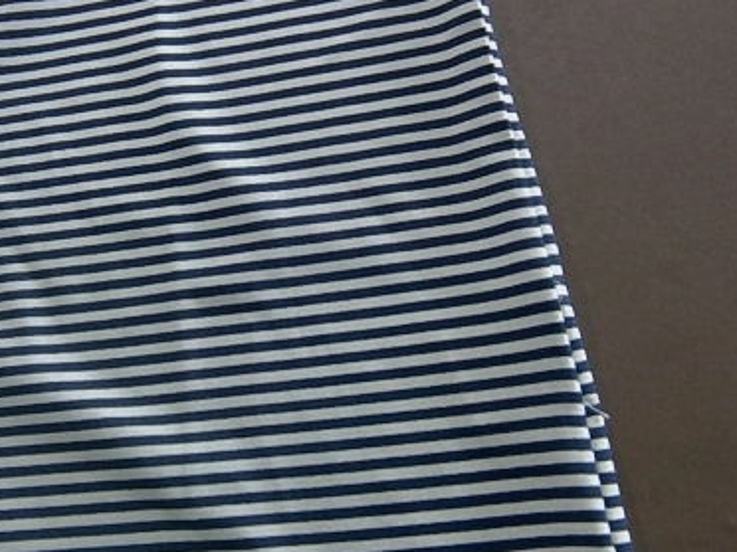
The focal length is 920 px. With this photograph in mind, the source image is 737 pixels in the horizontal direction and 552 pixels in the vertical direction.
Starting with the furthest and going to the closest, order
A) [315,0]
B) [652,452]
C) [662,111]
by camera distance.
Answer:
[315,0]
[662,111]
[652,452]

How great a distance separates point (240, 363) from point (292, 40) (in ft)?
0.369

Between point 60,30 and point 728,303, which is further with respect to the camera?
point 60,30

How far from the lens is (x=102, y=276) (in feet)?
0.972

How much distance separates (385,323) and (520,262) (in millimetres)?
44

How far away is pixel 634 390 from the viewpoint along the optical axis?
272 mm

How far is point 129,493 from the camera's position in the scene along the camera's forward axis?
0.277 meters

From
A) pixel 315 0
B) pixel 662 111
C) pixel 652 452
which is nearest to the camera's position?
pixel 652 452

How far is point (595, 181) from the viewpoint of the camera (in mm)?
286

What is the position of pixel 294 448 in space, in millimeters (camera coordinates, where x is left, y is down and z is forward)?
(22, 52, 275)

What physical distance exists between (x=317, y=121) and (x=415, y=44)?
0.041 metres

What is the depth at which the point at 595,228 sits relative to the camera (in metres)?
0.283

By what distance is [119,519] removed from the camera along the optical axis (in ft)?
0.907

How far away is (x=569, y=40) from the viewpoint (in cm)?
29.6

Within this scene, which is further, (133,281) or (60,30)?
(60,30)

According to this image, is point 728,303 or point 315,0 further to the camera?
point 315,0

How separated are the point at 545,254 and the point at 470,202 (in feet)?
0.091

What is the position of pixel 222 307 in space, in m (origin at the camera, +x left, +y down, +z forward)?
(0.046, 0.010, 0.288)

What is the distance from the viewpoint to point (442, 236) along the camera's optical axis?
0.285m

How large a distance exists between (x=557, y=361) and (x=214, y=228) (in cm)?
11.4

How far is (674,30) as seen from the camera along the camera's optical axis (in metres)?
0.293

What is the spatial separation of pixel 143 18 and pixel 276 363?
5.33 inches

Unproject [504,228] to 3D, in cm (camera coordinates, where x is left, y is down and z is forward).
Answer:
(-4.1, -1.5, 28.3)
